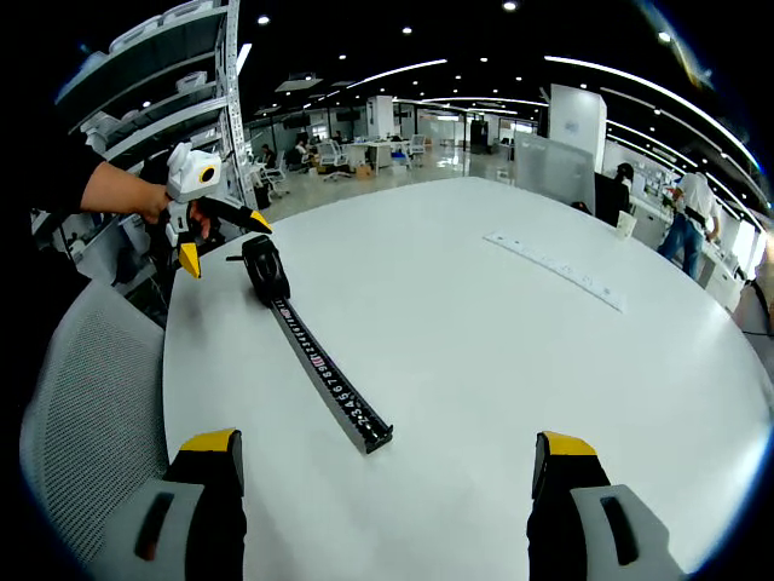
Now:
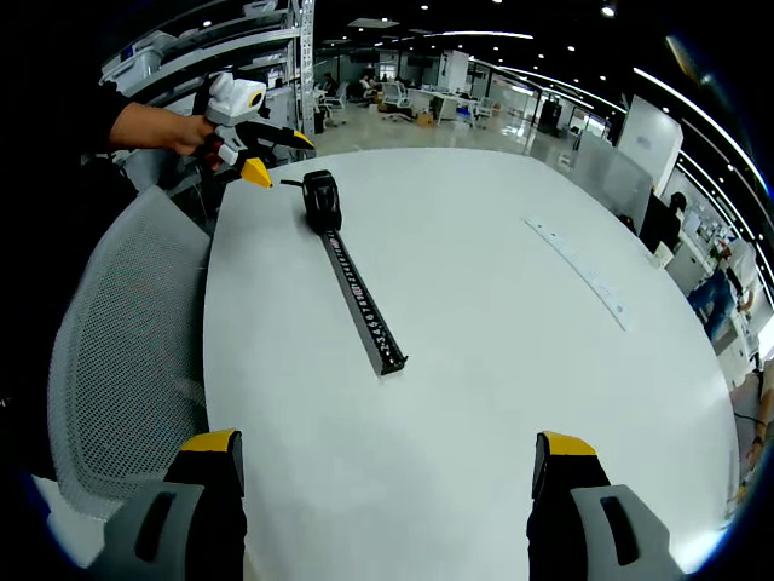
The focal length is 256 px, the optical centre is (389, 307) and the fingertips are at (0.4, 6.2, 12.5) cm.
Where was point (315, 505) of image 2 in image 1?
out of view
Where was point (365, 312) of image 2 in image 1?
[332, 384]
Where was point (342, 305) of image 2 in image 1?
[306, 380]
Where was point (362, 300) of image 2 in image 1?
[325, 371]
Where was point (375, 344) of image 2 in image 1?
[350, 419]
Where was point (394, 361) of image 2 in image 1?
[379, 434]
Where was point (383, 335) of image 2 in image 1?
[359, 407]
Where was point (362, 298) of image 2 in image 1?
[325, 368]
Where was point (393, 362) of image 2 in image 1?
[377, 436]
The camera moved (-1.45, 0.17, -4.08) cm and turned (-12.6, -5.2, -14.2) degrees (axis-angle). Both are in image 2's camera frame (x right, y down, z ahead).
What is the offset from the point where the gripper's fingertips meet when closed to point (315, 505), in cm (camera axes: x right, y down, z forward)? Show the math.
In image 1: out of view, so can't triangulate
Depth ≈ 16.2 cm
Right of the camera ≈ -6.3 cm
Down from the camera ≈ 16.6 cm
Offset = (right, down, depth) - fingertips = (-6.3, 16.6, 16.2) - (0.4, 6.2, 12.5) = (-6.7, 10.4, 3.7) cm
Would closing now pinch that exact spot? no
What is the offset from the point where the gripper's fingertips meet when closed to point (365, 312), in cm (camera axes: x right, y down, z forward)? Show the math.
In image 1: (332, 384)
Lens distortion: too large to triangulate
Depth ≈ 27.0 cm
Right of the camera = (x - centre x) · depth / focal length = (365 - 389) · 27.0 / 256 = -2.5 cm
Down from the camera = (y - centre y) · depth / focal length = (312 - 307) · 27.0 / 256 = 0.5 cm
Offset = (right, down, depth) - fingertips = (-2.5, 0.5, 27.0) - (0.4, 6.2, 12.5) = (-2.9, -5.7, 14.5) cm
Would closing now pinch that exact spot? no
